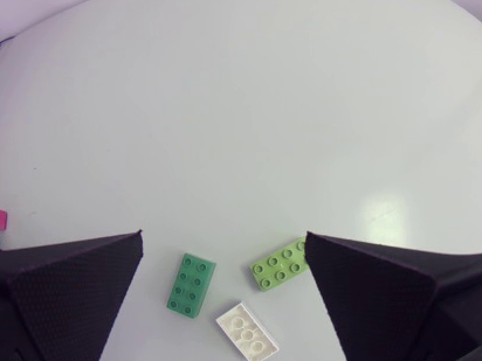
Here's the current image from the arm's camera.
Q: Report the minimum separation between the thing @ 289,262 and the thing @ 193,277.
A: 35 millimeters
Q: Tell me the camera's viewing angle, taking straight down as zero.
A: 19°
